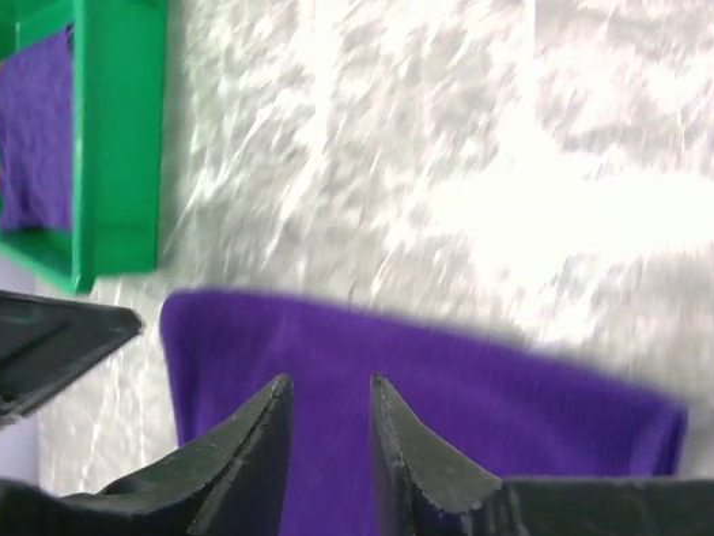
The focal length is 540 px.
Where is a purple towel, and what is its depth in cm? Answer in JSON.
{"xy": [25, 105], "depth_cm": 48.7}
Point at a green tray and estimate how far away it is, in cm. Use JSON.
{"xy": [117, 33], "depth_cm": 33.6}
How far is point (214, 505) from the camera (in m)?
0.072
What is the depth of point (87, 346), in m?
0.277
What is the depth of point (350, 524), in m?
0.268
